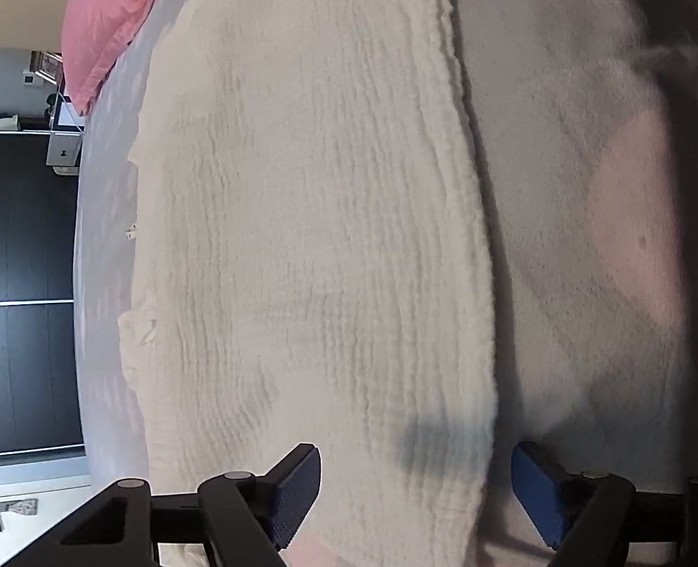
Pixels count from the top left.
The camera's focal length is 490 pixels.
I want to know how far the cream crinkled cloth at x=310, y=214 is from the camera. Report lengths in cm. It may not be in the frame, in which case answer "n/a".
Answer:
Estimated at 20 cm.
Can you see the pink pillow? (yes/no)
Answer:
yes
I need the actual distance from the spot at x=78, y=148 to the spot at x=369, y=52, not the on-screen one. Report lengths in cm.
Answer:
It's about 214 cm.
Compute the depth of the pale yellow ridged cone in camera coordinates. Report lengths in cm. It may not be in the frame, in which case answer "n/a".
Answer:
n/a
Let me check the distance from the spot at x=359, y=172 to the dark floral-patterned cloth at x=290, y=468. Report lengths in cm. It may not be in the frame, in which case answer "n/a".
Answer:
n/a
